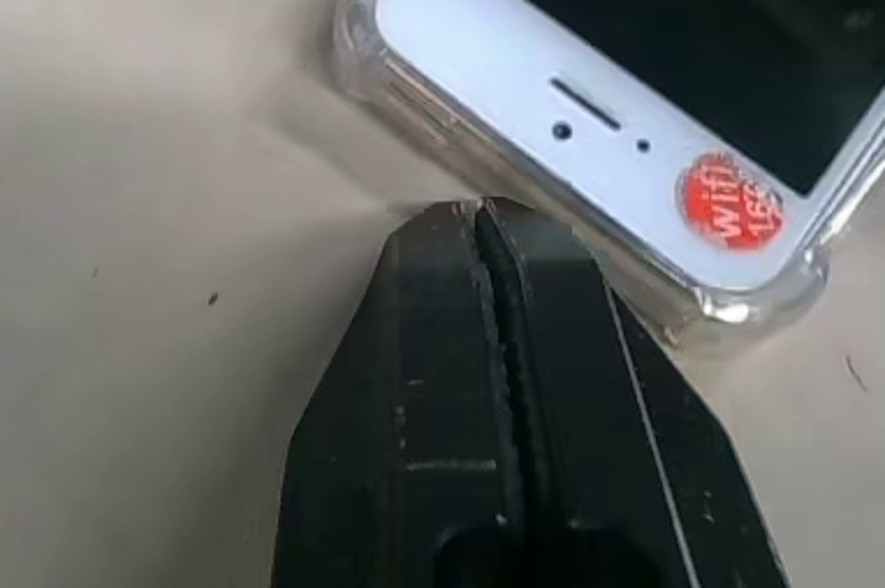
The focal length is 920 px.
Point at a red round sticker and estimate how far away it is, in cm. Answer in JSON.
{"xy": [728, 209], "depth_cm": 9.9}
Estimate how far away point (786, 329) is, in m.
0.10
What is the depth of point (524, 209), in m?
0.10
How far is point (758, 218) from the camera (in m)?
0.10
